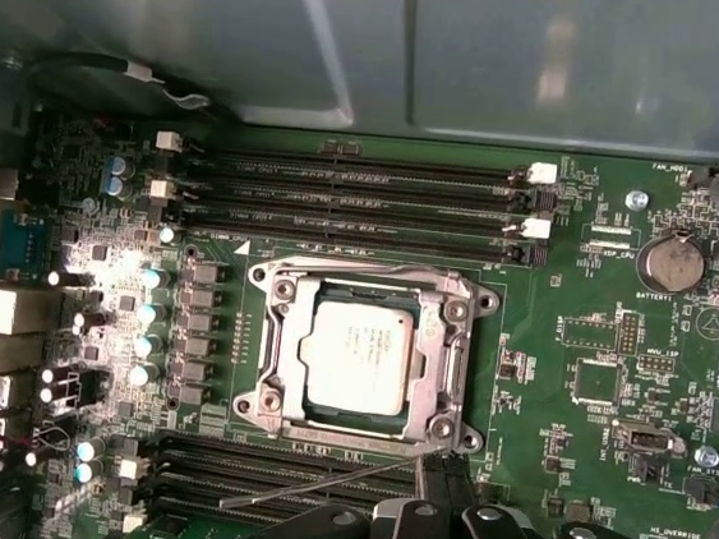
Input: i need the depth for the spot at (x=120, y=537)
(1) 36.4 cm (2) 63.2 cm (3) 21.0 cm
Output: (3) 21.0 cm
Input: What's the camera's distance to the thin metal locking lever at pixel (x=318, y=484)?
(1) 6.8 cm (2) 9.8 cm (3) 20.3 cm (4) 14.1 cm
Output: (3) 20.3 cm
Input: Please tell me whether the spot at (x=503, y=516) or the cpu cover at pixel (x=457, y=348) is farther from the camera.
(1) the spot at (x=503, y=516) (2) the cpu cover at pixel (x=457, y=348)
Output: (2) the cpu cover at pixel (x=457, y=348)
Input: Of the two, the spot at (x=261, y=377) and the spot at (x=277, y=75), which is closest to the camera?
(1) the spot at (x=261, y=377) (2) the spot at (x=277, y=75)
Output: (2) the spot at (x=277, y=75)
